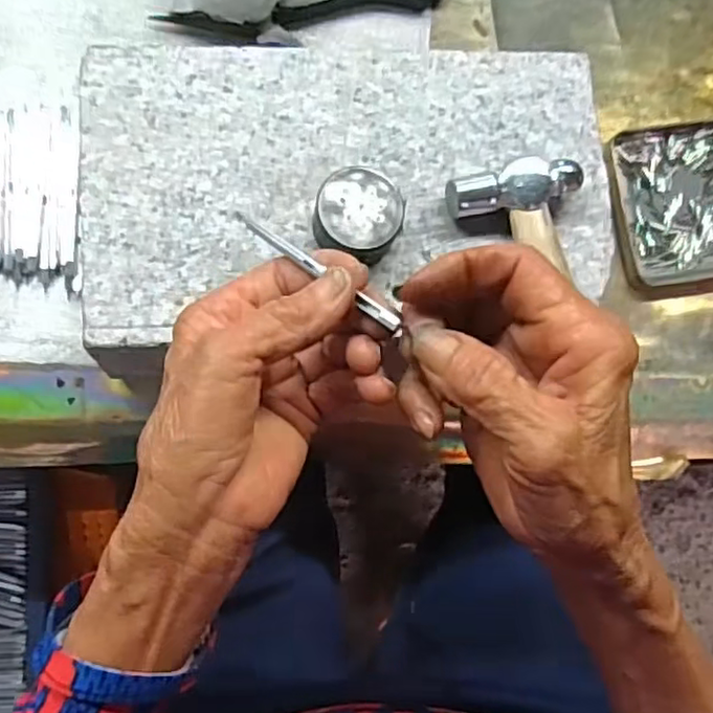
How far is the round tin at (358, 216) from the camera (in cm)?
29.8
